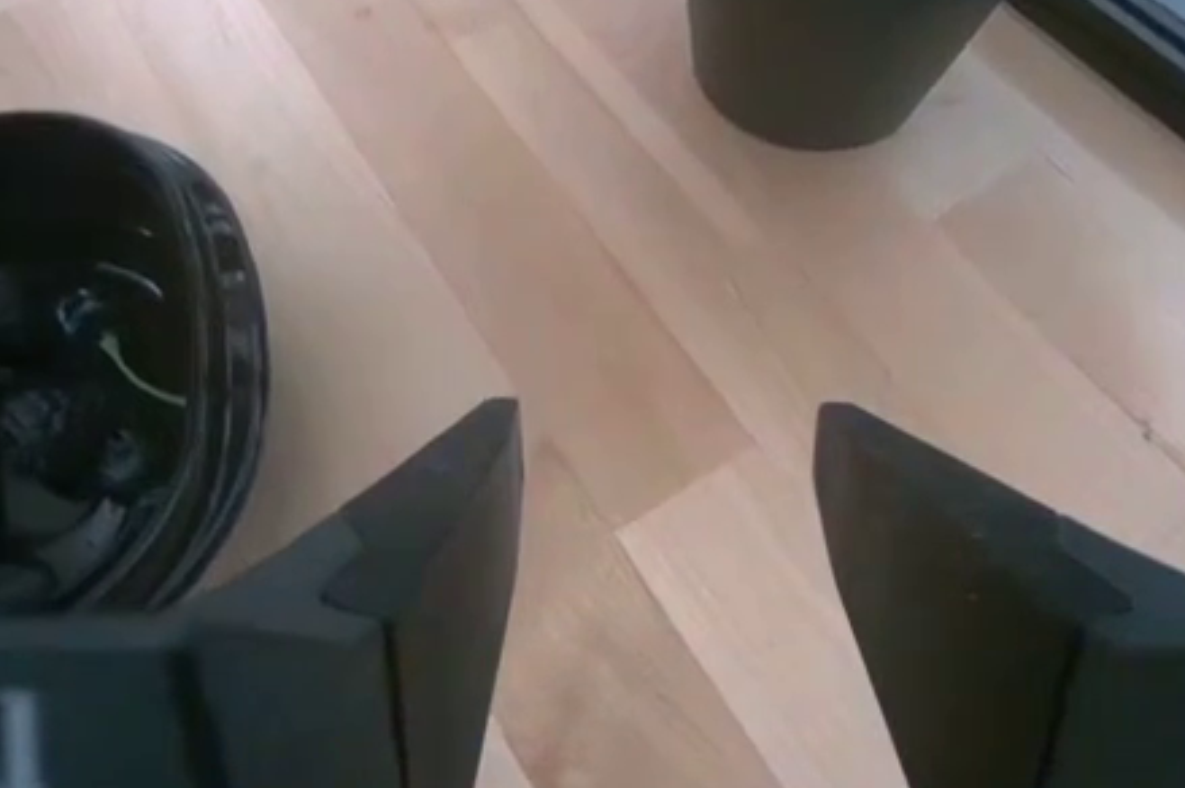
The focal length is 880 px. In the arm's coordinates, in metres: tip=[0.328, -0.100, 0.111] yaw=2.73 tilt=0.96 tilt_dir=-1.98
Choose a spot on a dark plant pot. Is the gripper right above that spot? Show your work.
Dark plant pot: pixel (843, 4)
Spot straight below the gripper: (643, 681)
Error right in the picture ≈ 0.054 m
Error up in the picture ≈ 0.151 m
Picture right, in the arm's axes = (cos(yaw), sin(yaw)) = (cos(2.73), sin(2.73)) = (-0.916, 0.400)
Picture up, in the arm's axes = (-sin(yaw), cos(yaw)) = (-0.400, -0.916)
Move = error right × picture right + error up × picture up = 0.054 × (-0.916, 0.400) + 0.151 × (-0.400, -0.916) = (-0.110, -0.117) m
Goal = tip + move = (0.328, -0.100) + (-0.110, -0.117) = (0.218, -0.217) m
Length of the move = √((-0.110)² + (-0.117)²) = 0.161 m
Lined up (within 0.02 m)? 0.161 ≥ 0.02, so no
